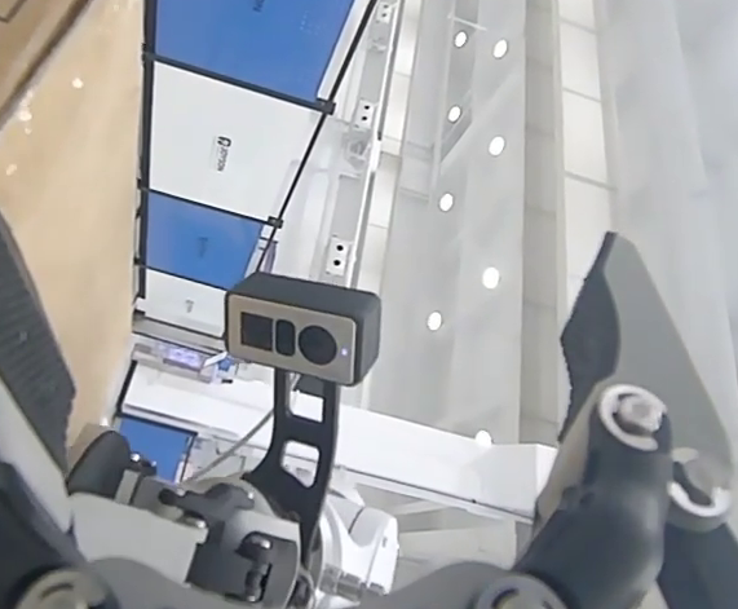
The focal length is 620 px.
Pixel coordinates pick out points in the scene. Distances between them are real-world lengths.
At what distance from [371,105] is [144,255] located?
12.145ft

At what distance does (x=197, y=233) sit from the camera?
4311 millimetres

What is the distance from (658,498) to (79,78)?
14.0 centimetres

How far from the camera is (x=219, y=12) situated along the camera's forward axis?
2748 millimetres

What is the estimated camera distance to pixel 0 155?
0.361 ft

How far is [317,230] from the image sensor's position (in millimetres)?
6892

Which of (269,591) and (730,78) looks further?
(730,78)

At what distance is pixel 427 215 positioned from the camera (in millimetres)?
7500

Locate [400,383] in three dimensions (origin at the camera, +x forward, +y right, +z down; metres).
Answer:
(6.846, 0.324, 0.813)

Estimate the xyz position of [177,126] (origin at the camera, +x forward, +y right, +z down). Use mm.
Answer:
(3455, -1116, -1047)

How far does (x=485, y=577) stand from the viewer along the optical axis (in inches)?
2.67

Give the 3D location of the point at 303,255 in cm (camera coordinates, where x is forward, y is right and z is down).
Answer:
(682.9, -71.2, -54.6)

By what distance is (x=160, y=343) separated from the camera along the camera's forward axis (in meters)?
6.00

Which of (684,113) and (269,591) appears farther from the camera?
(684,113)

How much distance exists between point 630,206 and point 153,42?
4.35m

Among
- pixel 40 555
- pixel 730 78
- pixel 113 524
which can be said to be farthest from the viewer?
pixel 730 78

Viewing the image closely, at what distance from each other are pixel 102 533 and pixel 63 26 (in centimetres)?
16.8

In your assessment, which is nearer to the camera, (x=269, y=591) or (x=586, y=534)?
(x=586, y=534)

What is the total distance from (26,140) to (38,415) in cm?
6.1

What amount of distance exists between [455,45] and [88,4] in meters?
8.33

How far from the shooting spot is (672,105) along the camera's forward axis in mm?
5534

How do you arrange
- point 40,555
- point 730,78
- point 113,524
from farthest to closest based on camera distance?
point 730,78
point 113,524
point 40,555

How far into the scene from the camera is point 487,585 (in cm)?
6.6
